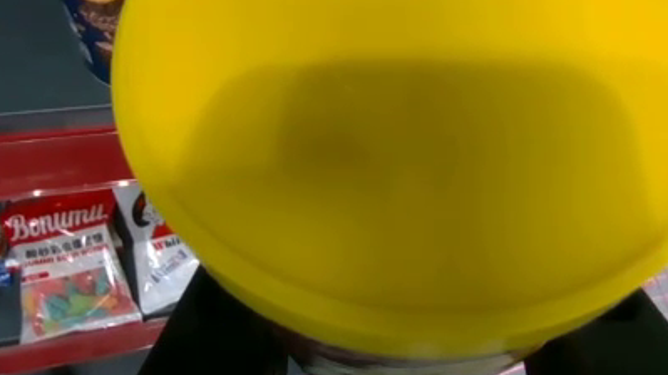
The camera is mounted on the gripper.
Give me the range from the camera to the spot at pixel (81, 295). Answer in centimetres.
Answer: 65.6 cm
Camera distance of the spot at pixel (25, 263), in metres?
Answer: 0.651 m
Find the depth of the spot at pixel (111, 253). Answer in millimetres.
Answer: 667 mm
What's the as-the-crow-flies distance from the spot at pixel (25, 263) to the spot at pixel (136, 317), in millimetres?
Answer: 139 mm
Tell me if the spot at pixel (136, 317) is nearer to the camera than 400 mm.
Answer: no
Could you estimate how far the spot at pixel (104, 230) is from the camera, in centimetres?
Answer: 66.5 cm
